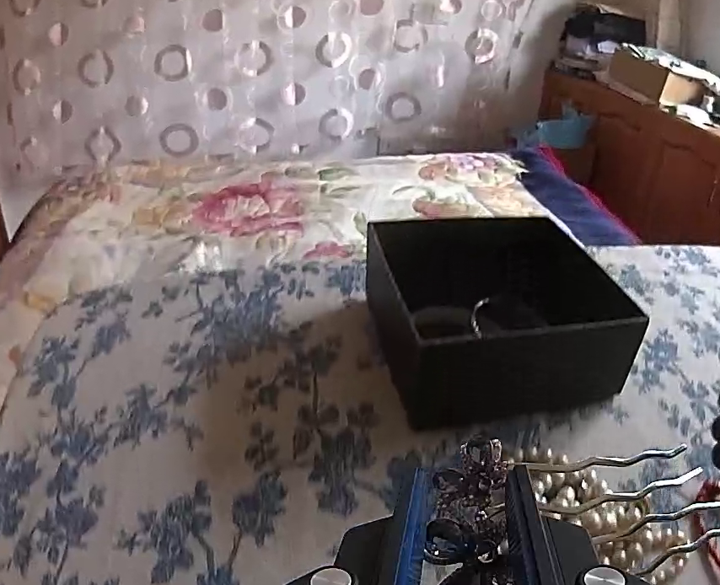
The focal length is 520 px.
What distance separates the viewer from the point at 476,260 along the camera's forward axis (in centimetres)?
34.1

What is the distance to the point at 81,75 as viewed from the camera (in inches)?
68.20

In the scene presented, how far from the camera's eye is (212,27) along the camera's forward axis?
5.851ft

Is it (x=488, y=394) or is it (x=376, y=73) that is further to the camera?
(x=376, y=73)

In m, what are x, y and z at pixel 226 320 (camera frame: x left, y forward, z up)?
(0.089, 0.335, -0.017)

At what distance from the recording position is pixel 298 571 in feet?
0.62

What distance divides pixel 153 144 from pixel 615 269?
199.1 cm

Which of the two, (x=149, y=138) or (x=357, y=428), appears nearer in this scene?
(x=357, y=428)

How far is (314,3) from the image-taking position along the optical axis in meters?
1.82

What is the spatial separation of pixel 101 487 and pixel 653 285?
1.371 ft

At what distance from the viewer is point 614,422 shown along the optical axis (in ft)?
0.83

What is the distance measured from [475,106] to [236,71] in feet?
3.35

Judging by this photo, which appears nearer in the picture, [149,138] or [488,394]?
[488,394]

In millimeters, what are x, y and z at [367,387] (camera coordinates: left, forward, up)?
(-3, 282, -52)

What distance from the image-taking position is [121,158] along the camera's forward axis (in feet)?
6.42

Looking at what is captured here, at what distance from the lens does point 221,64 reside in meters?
1.87

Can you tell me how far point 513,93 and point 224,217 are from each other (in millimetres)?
1557

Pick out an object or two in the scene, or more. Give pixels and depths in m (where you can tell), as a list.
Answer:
- black open box [511, 319]
- purple flower hair comb [476, 554]: 0.108 m
- wooden cabinet [705, 174]: 1.349 m
- pearl necklace [602, 522]
- blue floral bedspread [214, 387]: 0.282 m
